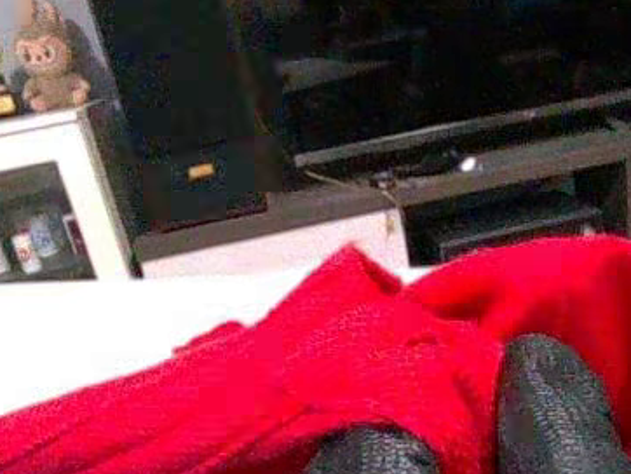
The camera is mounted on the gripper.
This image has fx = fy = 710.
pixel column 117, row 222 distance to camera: 1363 millimetres.
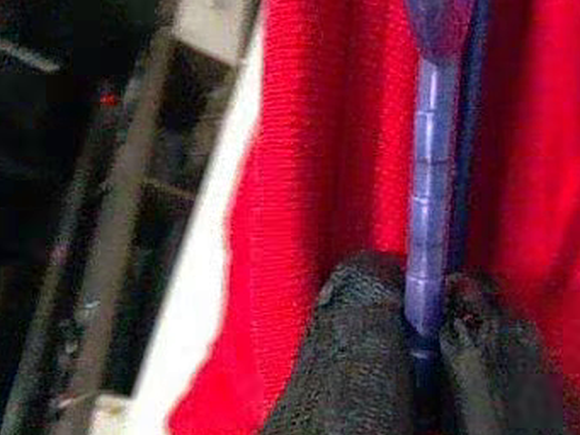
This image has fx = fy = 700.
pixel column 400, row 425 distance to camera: 61 millimetres.
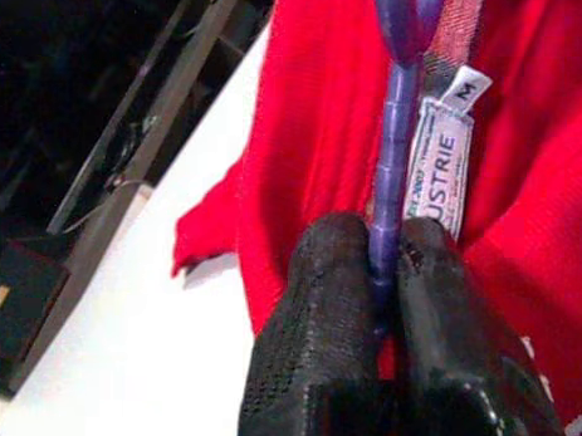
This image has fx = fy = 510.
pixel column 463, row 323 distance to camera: 62 millimetres.
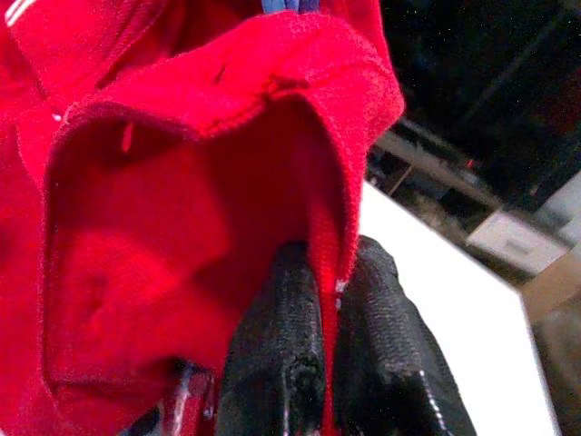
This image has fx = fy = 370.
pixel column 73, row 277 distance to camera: 104 millimetres.
